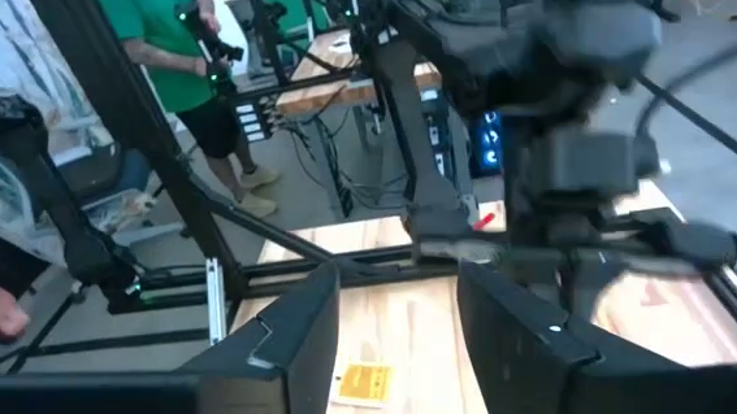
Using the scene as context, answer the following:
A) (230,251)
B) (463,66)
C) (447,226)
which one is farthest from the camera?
(230,251)

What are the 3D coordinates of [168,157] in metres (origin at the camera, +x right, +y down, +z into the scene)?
(-0.285, -0.070, 0.597)

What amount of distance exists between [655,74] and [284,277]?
329.5 centimetres

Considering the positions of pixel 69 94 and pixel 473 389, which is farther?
pixel 69 94

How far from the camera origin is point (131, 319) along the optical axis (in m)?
2.105

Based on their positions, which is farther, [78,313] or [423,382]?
[78,313]

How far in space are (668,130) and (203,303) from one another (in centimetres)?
271.4

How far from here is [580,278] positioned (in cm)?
24.3

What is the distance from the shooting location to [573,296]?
0.812ft

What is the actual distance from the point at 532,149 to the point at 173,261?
2486mm

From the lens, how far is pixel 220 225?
2.396 feet

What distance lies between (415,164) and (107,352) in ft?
6.617

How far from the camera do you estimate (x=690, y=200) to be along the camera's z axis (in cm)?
192.9

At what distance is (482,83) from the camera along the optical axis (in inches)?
12.07

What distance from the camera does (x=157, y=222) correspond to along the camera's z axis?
2.755 meters

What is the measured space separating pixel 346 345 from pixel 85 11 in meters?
0.548

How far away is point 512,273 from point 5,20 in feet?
9.879

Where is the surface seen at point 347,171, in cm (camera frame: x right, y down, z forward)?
(-13.2, -22.3, 268.6)

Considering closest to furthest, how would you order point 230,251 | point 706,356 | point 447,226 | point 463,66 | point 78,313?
point 447,226 → point 463,66 → point 706,356 → point 230,251 → point 78,313

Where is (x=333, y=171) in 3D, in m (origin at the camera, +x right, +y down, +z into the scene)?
(-0.158, -0.158, 1.909)

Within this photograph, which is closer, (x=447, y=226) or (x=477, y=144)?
(x=447, y=226)

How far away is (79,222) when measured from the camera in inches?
27.89

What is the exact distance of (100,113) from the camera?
1.807ft
